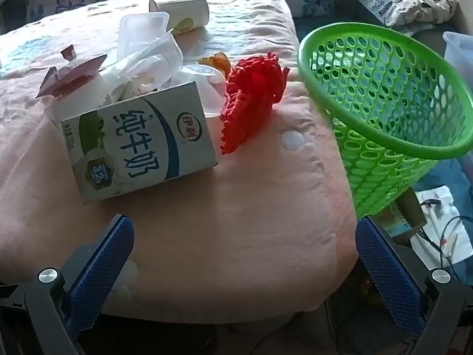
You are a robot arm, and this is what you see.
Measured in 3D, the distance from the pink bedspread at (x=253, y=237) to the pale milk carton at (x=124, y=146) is 11.0cm.
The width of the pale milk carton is 6.3cm.
